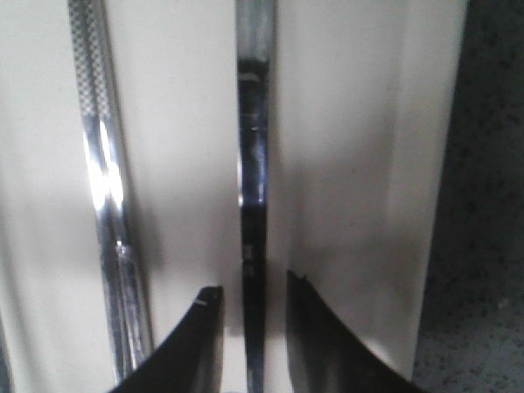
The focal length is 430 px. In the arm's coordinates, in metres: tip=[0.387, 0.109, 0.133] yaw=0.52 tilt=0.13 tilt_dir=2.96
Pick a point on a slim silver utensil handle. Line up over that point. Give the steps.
Slim silver utensil handle: at (126, 305)
Going straight down, the gripper lands at: (263, 297)
Gap right in the image ≈ -0.043 m
Gap up in the image ≈ -0.004 m
Image right, in the arm's axes = (cos(yaw), sin(yaw)) = (cos(0.52), sin(0.52)) = (0.868, 0.497)
Image up, in the arm's axes = (-sin(yaw), cos(yaw)) = (-0.497, 0.868)
Move = gap right * image right + gap up * image up = -0.043 * (0.868, 0.497) + (-0.004) * (-0.497, 0.868) = (-0.035, -0.025) m
Target = tip + move = (0.387, 0.109) + (-0.035, -0.025) = (0.352, 0.084) m
Distance to move = sqrt((-0.035)^2 + (-0.025)^2) = 0.043 m
Lined up before the move (within 0.02 m)? 0.043 >= 0.02, so no
